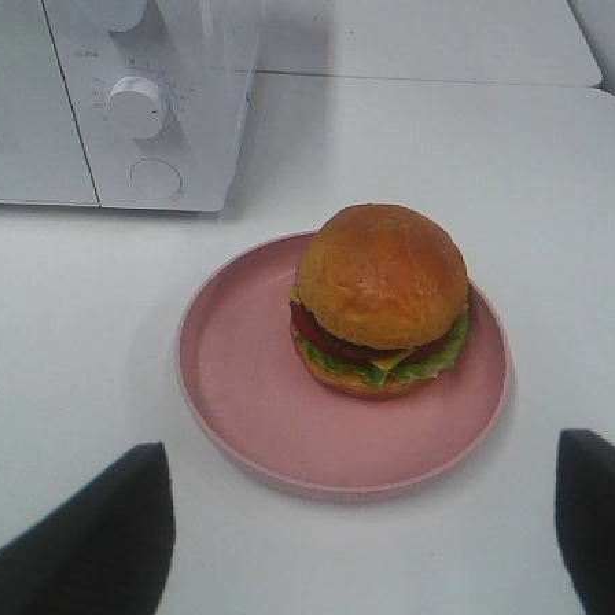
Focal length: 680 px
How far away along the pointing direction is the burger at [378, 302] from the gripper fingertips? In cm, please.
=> Around 24.3 centimetres forward.
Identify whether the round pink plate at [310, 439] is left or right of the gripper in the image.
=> Hmm, left.
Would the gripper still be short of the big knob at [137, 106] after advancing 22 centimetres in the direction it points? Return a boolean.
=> True
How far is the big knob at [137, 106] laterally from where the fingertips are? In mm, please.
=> Just about 131 millimetres left.
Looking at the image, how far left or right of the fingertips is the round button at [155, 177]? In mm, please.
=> Estimate: 137 millimetres left.
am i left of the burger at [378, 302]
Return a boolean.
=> True
